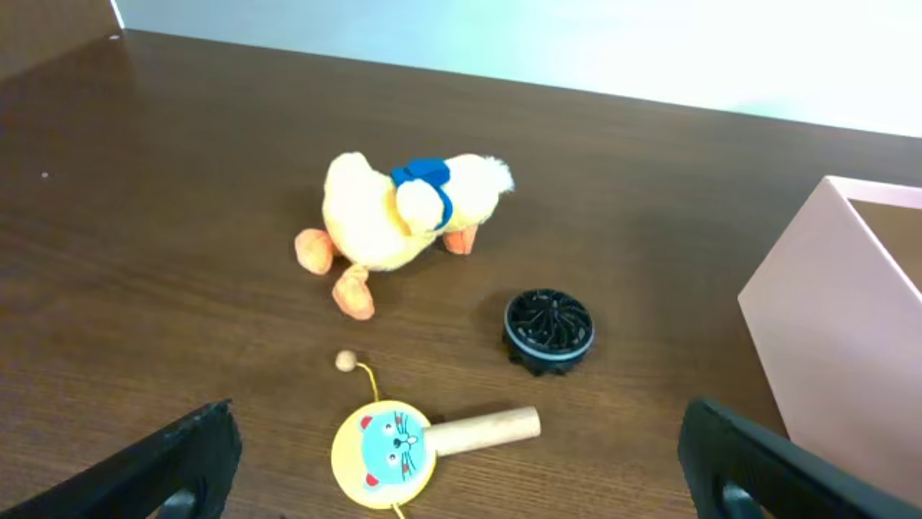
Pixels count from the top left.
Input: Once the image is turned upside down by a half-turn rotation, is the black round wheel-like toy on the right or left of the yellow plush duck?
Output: left
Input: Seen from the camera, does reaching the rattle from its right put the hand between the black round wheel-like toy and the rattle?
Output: yes
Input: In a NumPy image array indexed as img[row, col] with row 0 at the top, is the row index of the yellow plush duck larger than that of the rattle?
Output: no
